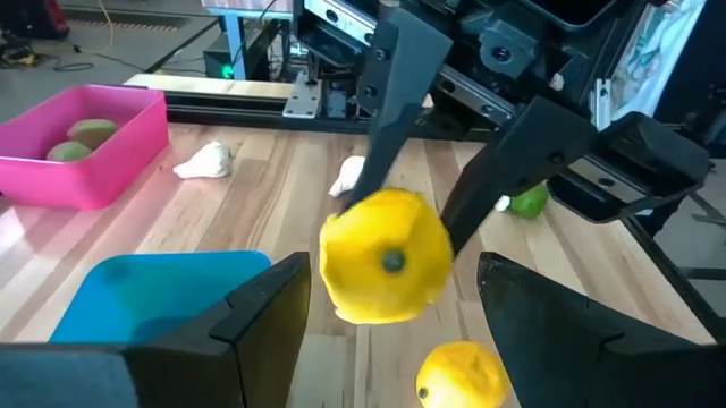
<question>Measured only along the gripper's pointing direction, how far away from the fingertips is the green fruit at (528,203)? In centimetres, please. No need to be exact. Leave out the unit.</question>
<answer>30</answer>
<question>i need the depth for the teal basket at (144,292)
In centimetres, please. No need to be exact. Leave out the unit.</question>
<answer>29</answer>
<question>Is the yellow lemon at (387,254) positioned less than 2 cm from the arm's fingertips? Yes or no?</question>
<answer>yes</answer>
<question>Should you shift left or right to be lined up with the teal basket?</question>
<answer>left</answer>
<question>Identify whether the green fruit at (528,203) is left or right of the gripper in the image.</question>
<answer>right</answer>
